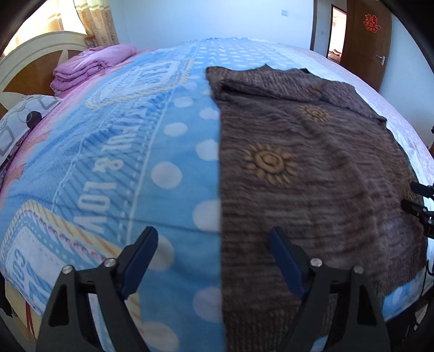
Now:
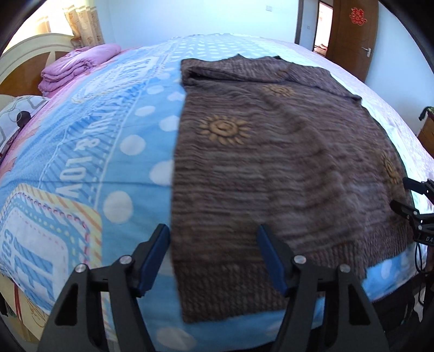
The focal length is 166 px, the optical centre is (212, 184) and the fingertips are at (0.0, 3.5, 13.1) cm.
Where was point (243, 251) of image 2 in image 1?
[289, 297]
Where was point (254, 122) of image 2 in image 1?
[298, 155]
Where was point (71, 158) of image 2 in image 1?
[89, 181]
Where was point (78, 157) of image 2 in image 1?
[99, 182]
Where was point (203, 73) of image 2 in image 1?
[237, 88]
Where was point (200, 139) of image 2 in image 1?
[247, 176]
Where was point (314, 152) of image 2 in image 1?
[355, 193]
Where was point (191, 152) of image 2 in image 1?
[240, 194]
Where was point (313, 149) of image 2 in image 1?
[355, 190]
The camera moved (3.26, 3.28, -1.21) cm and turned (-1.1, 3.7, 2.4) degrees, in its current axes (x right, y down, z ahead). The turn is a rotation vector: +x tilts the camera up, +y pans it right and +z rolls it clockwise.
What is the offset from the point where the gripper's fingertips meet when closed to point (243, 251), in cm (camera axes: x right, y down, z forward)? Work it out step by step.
In image 1: (289, 297)
Lens distortion: too large to triangulate
Estimated depth ≈ 10.6 cm
Right of the camera ≈ 2.2 cm
Down from the camera ≈ 4.7 cm
Offset = (right, down, depth) - fingertips = (2.2, 4.7, 10.6) - (0.0, 3.5, 13.1) = (2.2, 1.2, -2.5) cm
Between the fingers? maybe
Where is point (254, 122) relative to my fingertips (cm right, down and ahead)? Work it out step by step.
In image 1: (298, 155)
Lens distortion: too large to triangulate
Estimated depth ≈ 17.3 cm
Right of the camera ≈ 4.7 cm
Down from the camera ≈ -6.9 cm
Offset = (right, down, depth) - fingertips = (4.7, -6.9, 17.3) - (0.0, 3.5, 13.1) = (4.7, -10.4, 4.2) cm
Between the fingers? no
